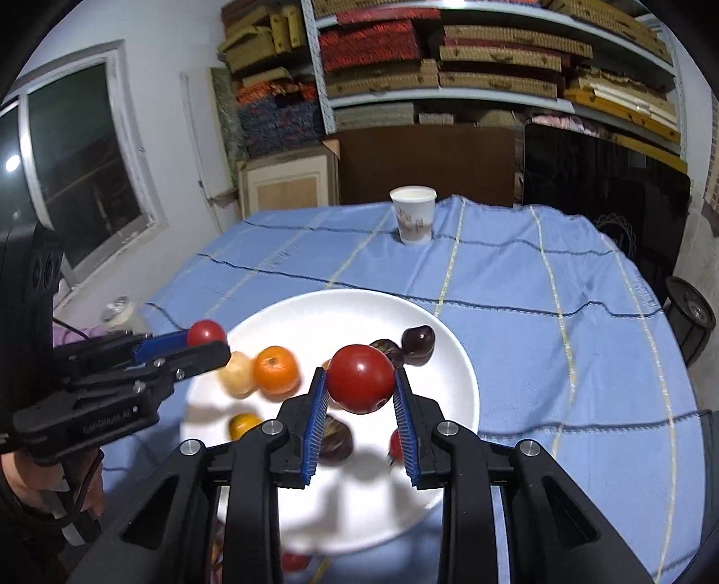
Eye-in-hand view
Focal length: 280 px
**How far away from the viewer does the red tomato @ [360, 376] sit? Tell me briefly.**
About 108 millimeters from the camera.

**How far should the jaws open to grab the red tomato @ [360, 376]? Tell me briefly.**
Best guess: 29 millimeters.

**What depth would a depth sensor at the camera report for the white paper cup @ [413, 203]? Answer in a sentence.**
That's 396 millimeters.

